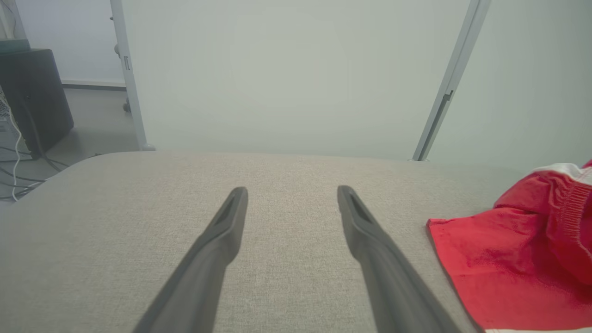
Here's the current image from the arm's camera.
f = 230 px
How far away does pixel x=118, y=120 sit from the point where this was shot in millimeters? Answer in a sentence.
From the viewpoint of this photo, pixel x=118, y=120 is 1687 millimetres away.
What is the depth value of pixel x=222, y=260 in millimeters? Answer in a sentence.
Pixel x=222, y=260 is at a depth of 73 millimetres.
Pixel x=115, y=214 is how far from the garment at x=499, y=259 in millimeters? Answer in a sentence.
As the crow flies, the garment at x=499, y=259 to pixel x=115, y=214 is 456 millimetres.
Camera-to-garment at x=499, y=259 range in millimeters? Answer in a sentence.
The garment at x=499, y=259 sits 251 millimetres from the camera.
